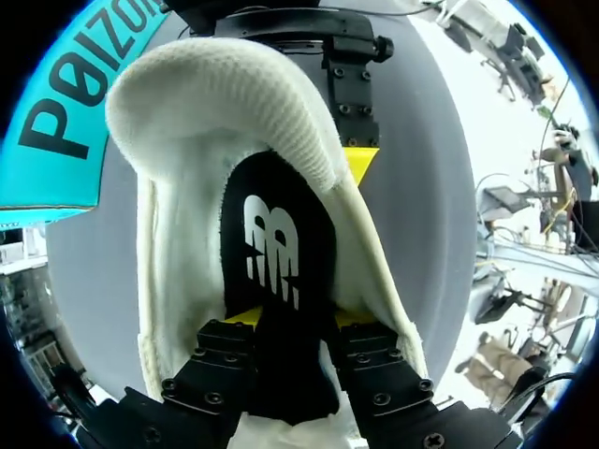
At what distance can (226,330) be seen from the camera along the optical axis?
78 mm

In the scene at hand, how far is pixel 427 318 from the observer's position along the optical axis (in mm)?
140

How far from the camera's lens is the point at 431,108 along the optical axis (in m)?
0.132

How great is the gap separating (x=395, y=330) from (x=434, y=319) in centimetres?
11.4

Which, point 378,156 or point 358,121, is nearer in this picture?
point 358,121

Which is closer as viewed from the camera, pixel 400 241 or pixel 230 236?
pixel 230 236

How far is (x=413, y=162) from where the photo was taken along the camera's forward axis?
0.438 ft

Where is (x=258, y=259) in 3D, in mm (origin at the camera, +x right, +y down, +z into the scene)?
(-23, 17, 108)

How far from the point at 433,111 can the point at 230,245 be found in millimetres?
209

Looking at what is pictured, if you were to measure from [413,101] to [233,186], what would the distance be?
0.171m

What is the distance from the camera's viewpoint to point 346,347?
0.228ft

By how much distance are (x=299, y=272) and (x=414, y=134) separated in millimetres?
144

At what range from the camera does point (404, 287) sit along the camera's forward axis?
137 mm

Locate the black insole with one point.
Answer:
(276, 243)

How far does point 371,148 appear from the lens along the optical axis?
3.21 inches

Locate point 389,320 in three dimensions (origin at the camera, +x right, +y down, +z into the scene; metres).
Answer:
(0.041, 0.041, 0.077)

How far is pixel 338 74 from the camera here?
0.071 meters

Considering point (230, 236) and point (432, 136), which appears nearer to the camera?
point (230, 236)
